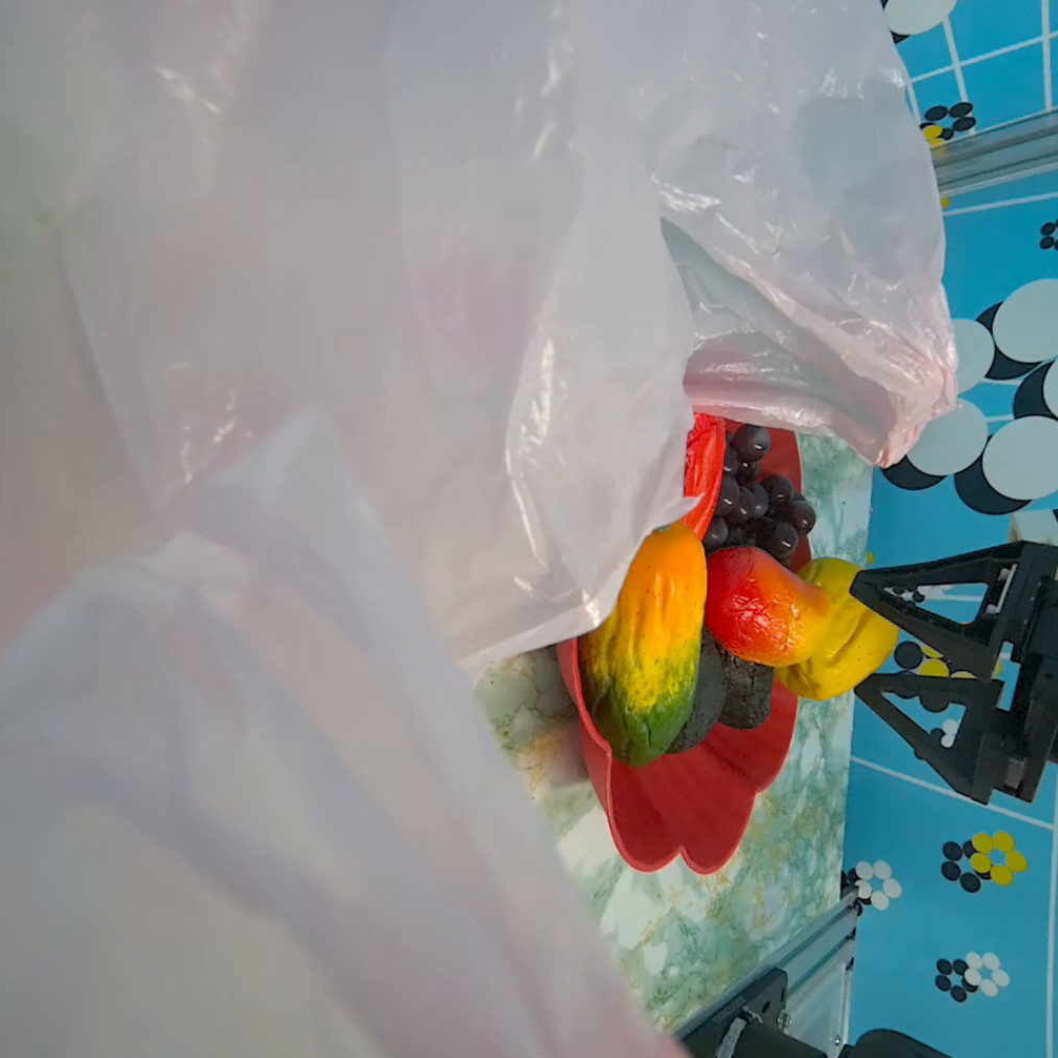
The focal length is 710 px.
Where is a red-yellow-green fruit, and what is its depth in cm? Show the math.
Location: (766, 611)
Edges: (730, 652), (785, 568)
Size in the image = sqrt((785 - 730)^2 + (652 - 568)^2) = 100 px
Real size ≈ 4.7 cm
Depth = focal length * real size / size in the image = 710 * 4.7 / 100 = 33.4 cm
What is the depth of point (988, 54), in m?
0.641
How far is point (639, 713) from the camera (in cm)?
29.0
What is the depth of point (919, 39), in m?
0.634
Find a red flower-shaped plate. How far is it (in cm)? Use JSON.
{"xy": [682, 804], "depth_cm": 38.8}
